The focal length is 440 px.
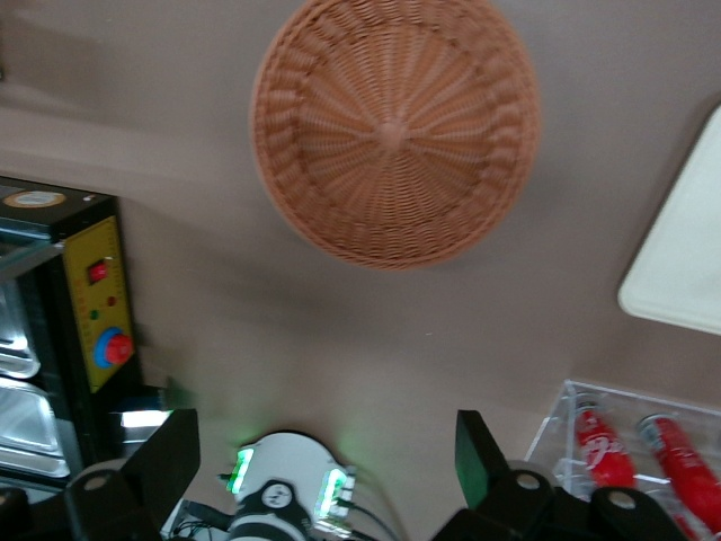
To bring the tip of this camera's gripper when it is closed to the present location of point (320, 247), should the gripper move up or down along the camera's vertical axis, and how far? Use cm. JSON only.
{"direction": "up", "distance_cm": 8.6}

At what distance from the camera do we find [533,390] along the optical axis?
0.626 meters

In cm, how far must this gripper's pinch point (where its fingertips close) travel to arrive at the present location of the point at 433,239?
37.1

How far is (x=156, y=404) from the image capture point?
25.41 inches

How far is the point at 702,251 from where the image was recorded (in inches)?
19.85

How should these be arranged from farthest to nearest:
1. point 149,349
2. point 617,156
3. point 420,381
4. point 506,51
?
point 149,349 > point 420,381 > point 617,156 > point 506,51

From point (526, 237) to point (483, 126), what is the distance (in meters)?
0.145

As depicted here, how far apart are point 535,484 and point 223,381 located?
66.8 cm

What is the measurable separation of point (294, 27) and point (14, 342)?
0.534 metres

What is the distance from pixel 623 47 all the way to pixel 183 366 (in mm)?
716

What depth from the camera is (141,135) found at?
0.540m

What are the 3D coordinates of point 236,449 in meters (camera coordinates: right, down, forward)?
(-0.226, 0.305, 0.770)

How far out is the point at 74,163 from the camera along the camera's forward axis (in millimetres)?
570

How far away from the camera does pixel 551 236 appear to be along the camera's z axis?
1.717 feet

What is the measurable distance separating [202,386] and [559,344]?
0.551 metres

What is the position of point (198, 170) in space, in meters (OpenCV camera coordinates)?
(-0.208, -0.133, 0.550)

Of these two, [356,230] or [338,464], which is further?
[338,464]

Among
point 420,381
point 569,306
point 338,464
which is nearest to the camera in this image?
point 569,306

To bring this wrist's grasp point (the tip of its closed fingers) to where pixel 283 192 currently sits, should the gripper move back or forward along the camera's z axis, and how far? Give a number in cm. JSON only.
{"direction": "forward", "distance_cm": 32.8}

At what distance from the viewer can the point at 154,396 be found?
2.170 ft

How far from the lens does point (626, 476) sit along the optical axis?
1.657 feet

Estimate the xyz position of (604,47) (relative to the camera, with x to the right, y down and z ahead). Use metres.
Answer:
(0.240, -0.228, 0.432)

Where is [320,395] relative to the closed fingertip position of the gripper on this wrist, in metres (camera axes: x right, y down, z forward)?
(-0.055, 0.134, 0.523)

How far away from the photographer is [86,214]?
0.526 metres

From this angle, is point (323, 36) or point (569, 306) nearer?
point (323, 36)

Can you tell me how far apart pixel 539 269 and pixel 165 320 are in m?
0.541
